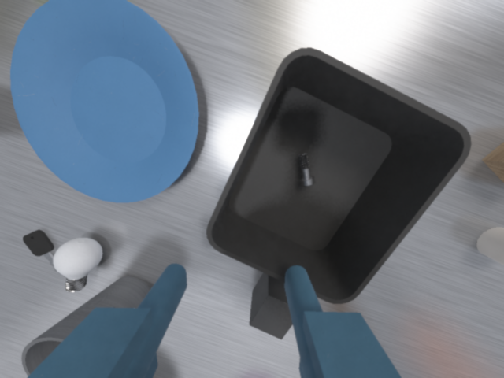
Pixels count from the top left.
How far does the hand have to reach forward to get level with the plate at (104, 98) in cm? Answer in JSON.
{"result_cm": 6.9}
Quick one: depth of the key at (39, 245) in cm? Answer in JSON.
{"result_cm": 21.0}
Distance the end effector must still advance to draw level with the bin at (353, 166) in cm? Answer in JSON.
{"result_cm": 5.8}
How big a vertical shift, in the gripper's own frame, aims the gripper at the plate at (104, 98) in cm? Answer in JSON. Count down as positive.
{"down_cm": -12.4}
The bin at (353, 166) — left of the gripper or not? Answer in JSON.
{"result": false}
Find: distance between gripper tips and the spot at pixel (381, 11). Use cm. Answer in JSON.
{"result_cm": 21.4}
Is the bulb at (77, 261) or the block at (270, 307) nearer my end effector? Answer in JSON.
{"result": "block"}
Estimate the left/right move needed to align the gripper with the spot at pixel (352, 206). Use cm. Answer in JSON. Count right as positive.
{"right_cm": 10.1}
